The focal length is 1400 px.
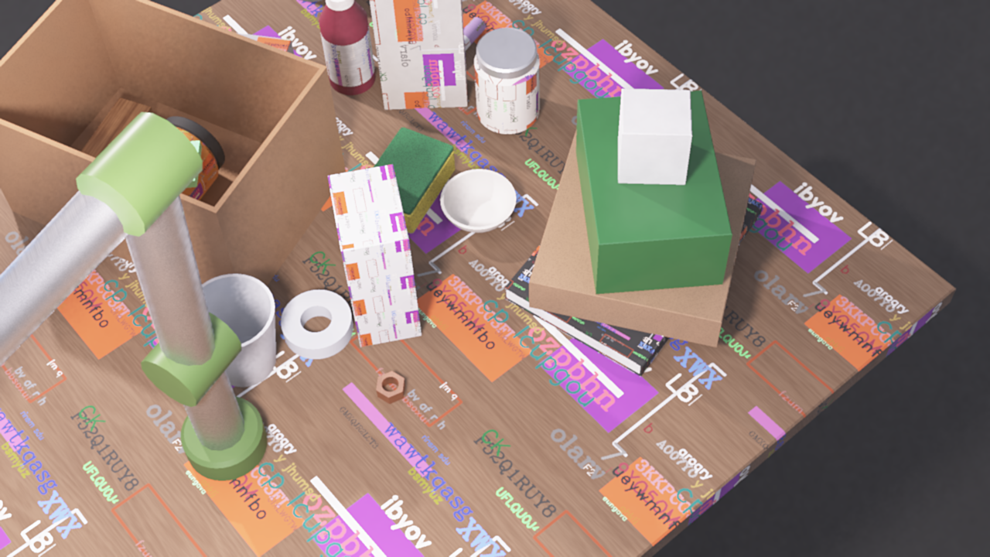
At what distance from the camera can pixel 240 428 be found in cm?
129.8

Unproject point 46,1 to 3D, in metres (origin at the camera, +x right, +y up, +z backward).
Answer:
(-0.815, 0.503, -2.548)

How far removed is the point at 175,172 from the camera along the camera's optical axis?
963 mm

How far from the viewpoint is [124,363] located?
139.7cm

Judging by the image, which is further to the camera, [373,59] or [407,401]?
[373,59]

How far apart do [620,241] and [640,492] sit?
0.235 meters

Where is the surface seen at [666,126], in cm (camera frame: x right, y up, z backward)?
(15.4, 13.7, -126.2)

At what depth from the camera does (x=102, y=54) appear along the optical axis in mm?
1545

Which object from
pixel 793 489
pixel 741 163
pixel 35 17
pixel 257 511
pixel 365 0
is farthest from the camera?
pixel 35 17

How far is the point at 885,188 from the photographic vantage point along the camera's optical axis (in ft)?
7.420

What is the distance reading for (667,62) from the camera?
1.605 metres

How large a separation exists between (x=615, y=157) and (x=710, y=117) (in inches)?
10.28

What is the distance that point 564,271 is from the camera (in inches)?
53.78

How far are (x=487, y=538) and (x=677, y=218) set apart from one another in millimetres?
341

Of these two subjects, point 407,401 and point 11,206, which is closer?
point 407,401

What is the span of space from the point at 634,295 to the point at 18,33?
62.42 inches

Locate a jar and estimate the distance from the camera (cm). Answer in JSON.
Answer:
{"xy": [507, 80], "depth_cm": 147.8}

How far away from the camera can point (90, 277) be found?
145.7 cm
